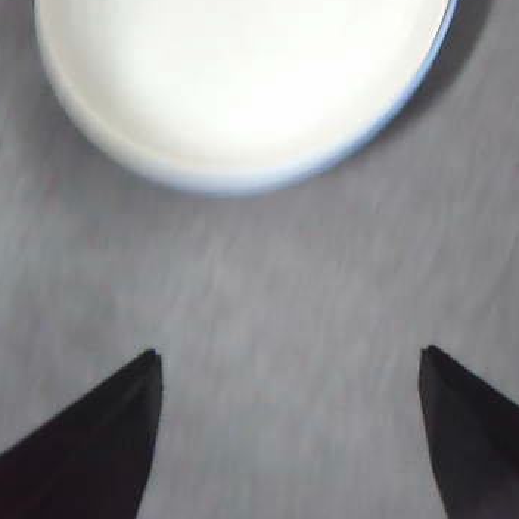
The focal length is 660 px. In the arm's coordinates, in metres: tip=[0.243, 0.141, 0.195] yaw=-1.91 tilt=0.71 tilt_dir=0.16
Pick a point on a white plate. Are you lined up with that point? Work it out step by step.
White plate: pixel (244, 14)
Where the gripper would land if it went straight down: (439, 374)
Error right in the image ~ -0.085 m
Error up in the image ~ 0.171 m
Image right, in the arm's axes = (cos(yaw), sin(yaw)) = (cos(-1.91), sin(-1.91)) = (-0.333, -0.943)
Image up, in the arm's axes = (-sin(yaw), cos(yaw)) = (0.943, -0.333)
Move = error right * image right + error up * image up = -0.085 * (-0.333, -0.943) + 0.171 * (0.943, -0.333) = (0.190, 0.023) m
Goal = tip + move = (0.243, 0.141) + (0.190, 0.023) = (0.433, 0.164) m
Length of the move = sqrt(0.190**2 + 0.023**2) = 0.191 m
Lined up (within 0.02 m)? 0.191 >= 0.02, so no
